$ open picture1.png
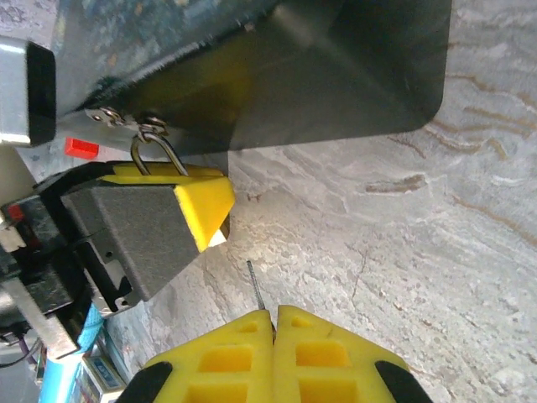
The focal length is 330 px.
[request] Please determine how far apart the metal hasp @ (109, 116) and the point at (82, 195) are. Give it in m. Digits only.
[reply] 0.038
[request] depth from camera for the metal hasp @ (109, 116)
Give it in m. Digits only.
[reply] 0.146
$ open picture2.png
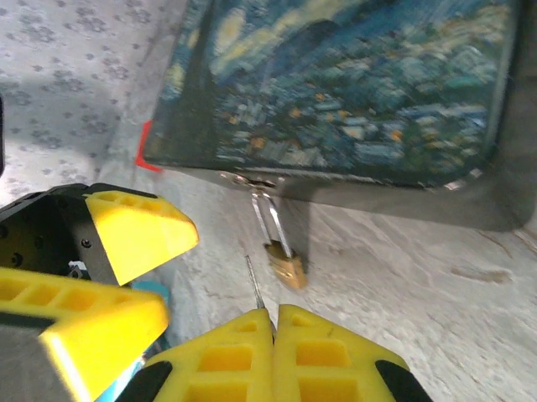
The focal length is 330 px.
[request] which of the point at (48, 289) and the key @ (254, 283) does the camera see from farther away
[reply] key @ (254, 283)
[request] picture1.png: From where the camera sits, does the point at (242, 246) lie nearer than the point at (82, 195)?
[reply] No.
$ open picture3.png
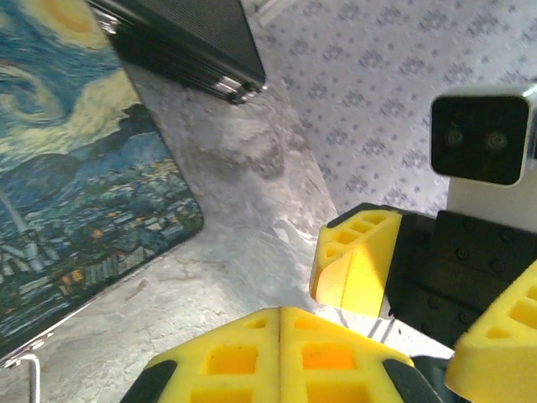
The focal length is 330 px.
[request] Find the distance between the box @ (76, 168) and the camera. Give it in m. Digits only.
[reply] 0.166
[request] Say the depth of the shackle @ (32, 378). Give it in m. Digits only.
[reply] 0.188
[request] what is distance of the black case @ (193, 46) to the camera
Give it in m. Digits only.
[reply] 0.347
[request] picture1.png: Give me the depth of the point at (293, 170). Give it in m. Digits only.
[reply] 0.167
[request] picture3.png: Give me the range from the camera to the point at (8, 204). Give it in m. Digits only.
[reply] 0.136
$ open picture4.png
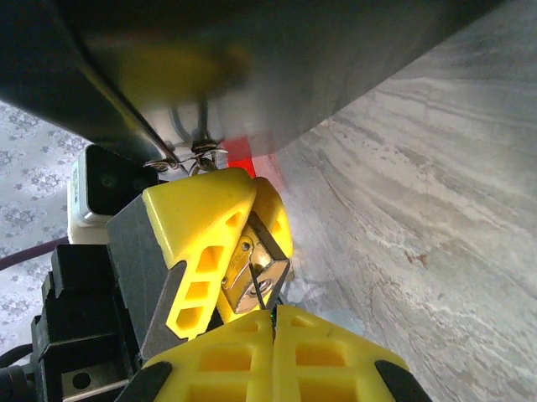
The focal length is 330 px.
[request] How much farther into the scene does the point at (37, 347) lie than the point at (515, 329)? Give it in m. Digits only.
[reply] 0.050
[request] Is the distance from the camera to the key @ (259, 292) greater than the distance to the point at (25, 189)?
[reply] No.
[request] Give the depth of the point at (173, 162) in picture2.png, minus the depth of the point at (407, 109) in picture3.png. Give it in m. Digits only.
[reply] -0.445
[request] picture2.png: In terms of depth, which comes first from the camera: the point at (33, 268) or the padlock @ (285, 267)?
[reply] point at (33, 268)
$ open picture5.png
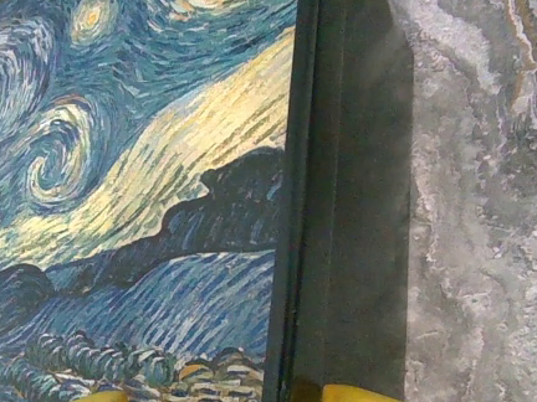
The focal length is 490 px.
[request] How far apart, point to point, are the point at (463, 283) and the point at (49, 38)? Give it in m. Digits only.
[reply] 0.150
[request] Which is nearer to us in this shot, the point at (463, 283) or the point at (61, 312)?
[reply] point at (61, 312)
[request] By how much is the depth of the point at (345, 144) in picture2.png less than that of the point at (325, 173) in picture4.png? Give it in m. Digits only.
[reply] 0.051
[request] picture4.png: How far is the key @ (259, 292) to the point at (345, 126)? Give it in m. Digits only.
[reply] 0.074
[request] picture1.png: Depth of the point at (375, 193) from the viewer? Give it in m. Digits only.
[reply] 0.134
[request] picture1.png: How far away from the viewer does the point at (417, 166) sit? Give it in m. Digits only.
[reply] 0.123
